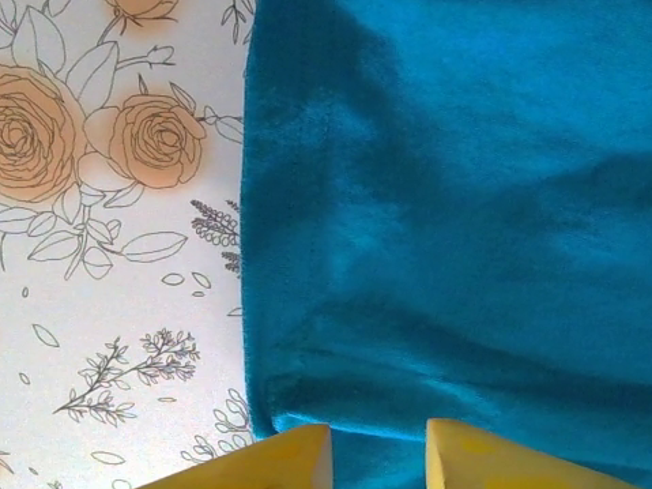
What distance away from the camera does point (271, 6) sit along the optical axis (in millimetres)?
137

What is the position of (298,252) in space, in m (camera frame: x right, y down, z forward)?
(-0.007, 0.002, 0.150)

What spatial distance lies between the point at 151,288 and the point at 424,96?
0.10m

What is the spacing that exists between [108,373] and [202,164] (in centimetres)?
7.5

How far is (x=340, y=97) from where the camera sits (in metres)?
0.14

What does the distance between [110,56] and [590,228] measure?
5.42 inches

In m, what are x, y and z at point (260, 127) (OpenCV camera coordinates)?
(-0.017, -0.031, 0.143)

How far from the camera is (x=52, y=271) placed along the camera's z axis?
0.549ft

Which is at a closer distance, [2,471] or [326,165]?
[326,165]

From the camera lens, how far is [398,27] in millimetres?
132

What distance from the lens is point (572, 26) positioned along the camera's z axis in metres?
0.12

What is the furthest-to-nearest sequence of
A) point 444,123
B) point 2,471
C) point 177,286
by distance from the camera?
point 2,471
point 177,286
point 444,123

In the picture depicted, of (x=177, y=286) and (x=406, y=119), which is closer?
(x=406, y=119)

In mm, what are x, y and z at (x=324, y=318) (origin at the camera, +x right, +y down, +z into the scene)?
(0, 21, 153)

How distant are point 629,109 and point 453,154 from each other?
4.5cm

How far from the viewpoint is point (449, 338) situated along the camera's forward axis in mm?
148

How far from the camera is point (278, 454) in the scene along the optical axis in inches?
3.11

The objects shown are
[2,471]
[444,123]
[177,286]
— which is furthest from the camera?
[2,471]

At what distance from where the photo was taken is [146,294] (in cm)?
16.4

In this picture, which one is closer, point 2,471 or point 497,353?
point 497,353

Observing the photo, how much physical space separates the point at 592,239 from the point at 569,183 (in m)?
0.02

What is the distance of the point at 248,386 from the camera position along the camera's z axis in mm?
159

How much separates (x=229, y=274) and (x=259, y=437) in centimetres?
5.1
